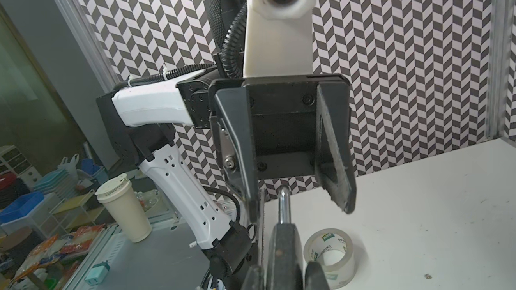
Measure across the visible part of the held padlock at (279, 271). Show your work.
True span ≈ 1.1 cm
Edges: (267, 271), (301, 271)
Apparent span = 301 - 267 = 34 px
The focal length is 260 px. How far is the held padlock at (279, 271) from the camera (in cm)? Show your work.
Depth = focal length * true span / apparent span = 260 * 1.1 / 34 = 8.4 cm
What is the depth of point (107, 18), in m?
0.64
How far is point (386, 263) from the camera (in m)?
0.53
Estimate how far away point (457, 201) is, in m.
0.60
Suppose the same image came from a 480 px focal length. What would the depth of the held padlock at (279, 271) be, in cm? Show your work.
Depth = focal length * true span / apparent span = 480 * 1.1 / 34 = 15.5 cm
